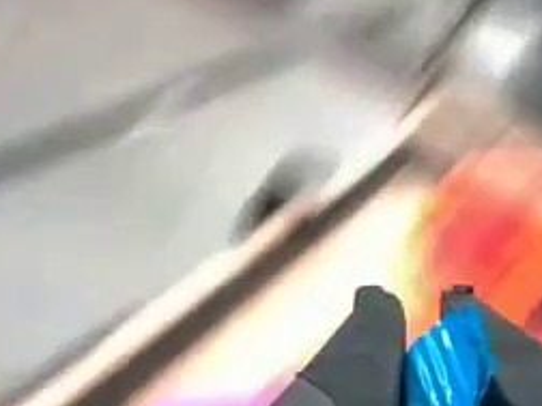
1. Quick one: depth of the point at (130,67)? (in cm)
~241.7 cm
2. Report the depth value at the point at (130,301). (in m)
~1.620 m
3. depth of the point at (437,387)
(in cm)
~7.6 cm
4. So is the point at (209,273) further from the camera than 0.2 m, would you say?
yes
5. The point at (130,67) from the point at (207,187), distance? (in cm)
~66.1 cm
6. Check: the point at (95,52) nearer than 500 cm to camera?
yes
